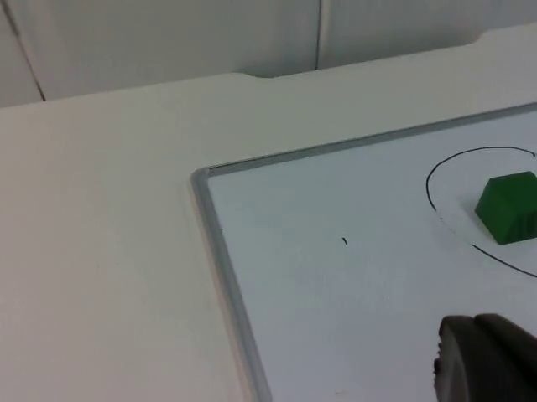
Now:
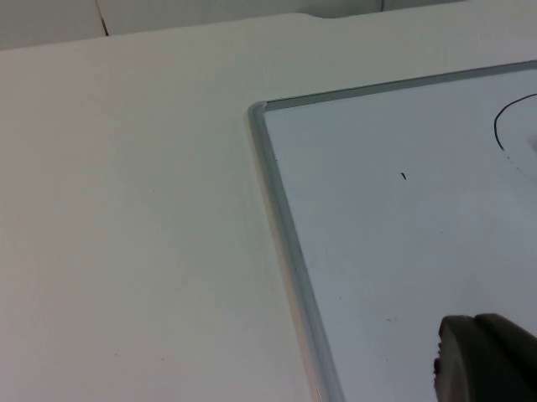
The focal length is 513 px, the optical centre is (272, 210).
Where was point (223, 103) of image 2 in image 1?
[165, 169]
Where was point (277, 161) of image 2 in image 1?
[221, 230]
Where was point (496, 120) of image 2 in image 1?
[428, 179]
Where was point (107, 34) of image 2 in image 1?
[44, 99]
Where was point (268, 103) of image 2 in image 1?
[210, 169]
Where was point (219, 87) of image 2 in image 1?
[161, 153]
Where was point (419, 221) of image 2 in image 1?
[361, 287]
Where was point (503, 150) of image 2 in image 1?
[435, 210]
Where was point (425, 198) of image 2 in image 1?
[366, 263]
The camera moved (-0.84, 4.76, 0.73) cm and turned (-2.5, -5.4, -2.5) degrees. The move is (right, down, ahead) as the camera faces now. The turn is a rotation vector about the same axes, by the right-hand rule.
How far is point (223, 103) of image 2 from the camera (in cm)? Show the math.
Match in image 1: (165, 169)
Lens distortion: small
Without the rotation = (165, 169) rotated by (2.5, 5.4, 2.5) degrees = (217, 144)
Parallax in y = 144 - 103 = 41 px
Pixels from centre = 144 - 210 = -66 px
Depth = (focal length * move down - pixels from centre * move ahead) / parallax = (513 * 4.76 - (-66) * 0.73) / 41 = (2441.88 - (-48.18)) / 41 = 2490.06 / 41 = 60.7 cm
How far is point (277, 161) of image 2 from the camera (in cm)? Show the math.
Match in image 1: (221, 230)
Lens distortion: small
Without the rotation = (221, 230) rotated by (2.5, 5.4, 2.5) degrees = (269, 206)
Parallax in y = 206 - 161 = 45 px
Pixels from centre = 206 - 210 = -4 px
Depth = (focal length * move down - pixels from centre * move ahead) / parallax = (513 * 4.76 - (-4) * 0.73) / 45 = (2441.88 - (-2.92)) / 45 = 2444.8 / 45 = 54.3 cm
